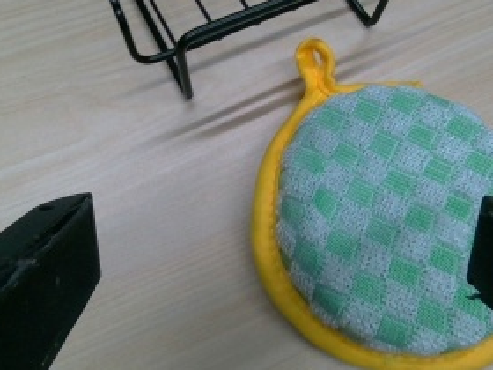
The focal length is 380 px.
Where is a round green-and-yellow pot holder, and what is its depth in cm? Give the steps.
Location: (393, 240)
Edge pixels: (356, 363), (439, 98)
Size in the image = √((439 − 356)² + (363 − 98)²) = 278 px
Real size ≈ 11.1 cm
Depth = focal length × real size / size in the image = 380 × 11.1 / 278 = 15.2 cm
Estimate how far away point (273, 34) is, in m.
0.203
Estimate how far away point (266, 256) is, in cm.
15.1
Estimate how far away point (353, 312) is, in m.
0.132
